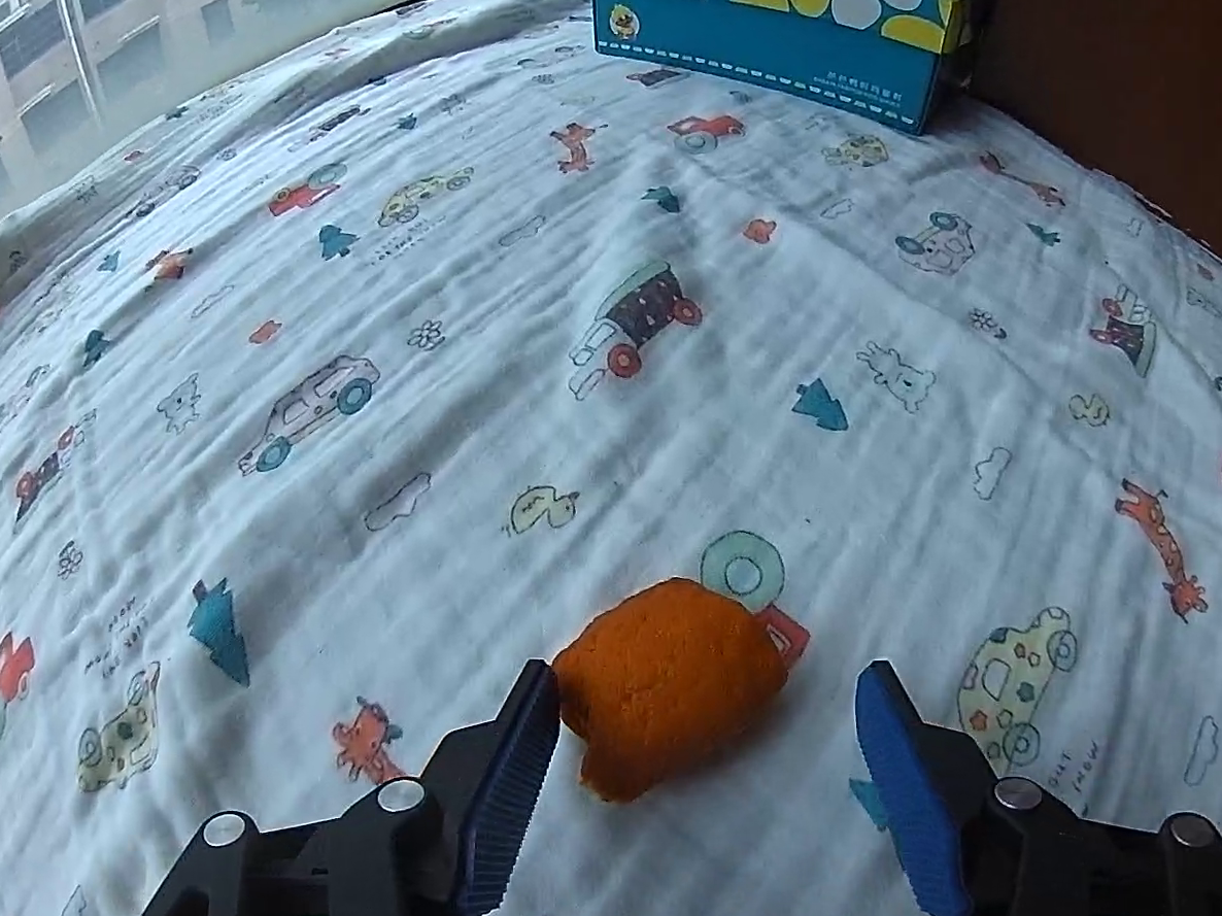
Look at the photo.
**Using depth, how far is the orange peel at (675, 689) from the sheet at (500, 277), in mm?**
157 millimeters

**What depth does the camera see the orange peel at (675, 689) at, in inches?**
4.6 inches

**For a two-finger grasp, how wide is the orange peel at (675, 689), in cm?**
4.3 centimeters

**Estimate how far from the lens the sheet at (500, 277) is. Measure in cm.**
20.1 centimeters

